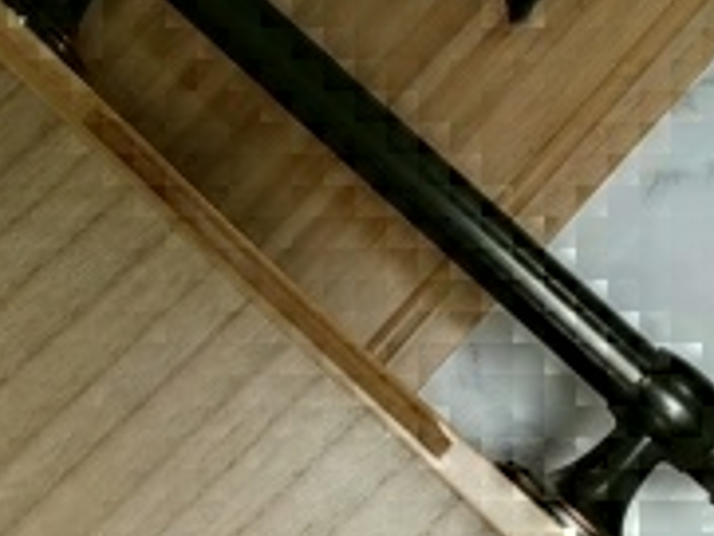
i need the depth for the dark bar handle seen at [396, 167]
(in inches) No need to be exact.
15 inches.
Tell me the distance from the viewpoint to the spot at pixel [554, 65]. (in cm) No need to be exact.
45 centimetres.
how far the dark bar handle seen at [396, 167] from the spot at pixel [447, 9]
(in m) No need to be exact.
0.10 metres.
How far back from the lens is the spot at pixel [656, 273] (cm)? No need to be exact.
46 centimetres.
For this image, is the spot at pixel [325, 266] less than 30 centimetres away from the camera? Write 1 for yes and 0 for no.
0
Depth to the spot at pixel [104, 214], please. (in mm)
432 millimetres.
